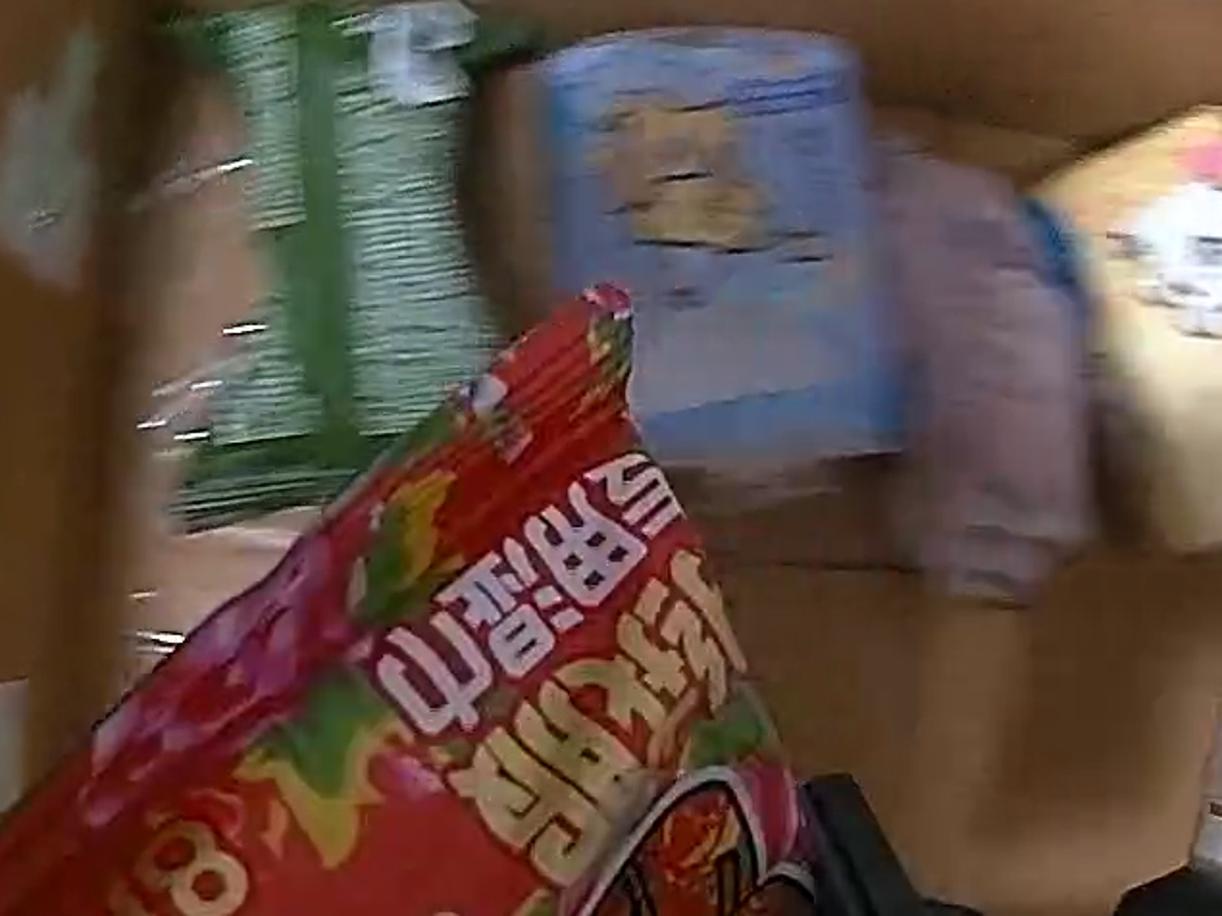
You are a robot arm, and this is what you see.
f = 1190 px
<question>Does the blue pack at (716, 222) have a width below 4 inches? Return JSON.</question>
<answer>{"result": true}</answer>
<question>So in this shot, is the red flowered wet-wipe pack at (485, 876) right or left of the blue pack at (716, 222)? Return JSON.</question>
<answer>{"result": "left"}</answer>
<question>Compared with the folded purple cloth at (995, 376), which side is the green pack at (331, 222) on in the image, left or right? Return JSON.</question>
<answer>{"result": "left"}</answer>
<question>Is the folded purple cloth at (995, 376) closer to the camera or farther from it than the red flowered wet-wipe pack at (485, 876)? Return JSON.</question>
<answer>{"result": "farther"}</answer>
<question>To get the folded purple cloth at (995, 376) onto the blue pack at (716, 222), is the required image direction down or up? Return JSON.</question>
<answer>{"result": "up"}</answer>
<question>From the camera's view, compared with the blue pack at (716, 222), is the cream tissue pack at (1217, 318) right or left? Return JSON.</question>
<answer>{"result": "right"}</answer>
<question>hey, quick one: if someone slid the red flowered wet-wipe pack at (485, 876) over to the green pack at (331, 222), would it be getting closer to the camera or farther from it? Return JSON.</question>
<answer>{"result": "farther"}</answer>
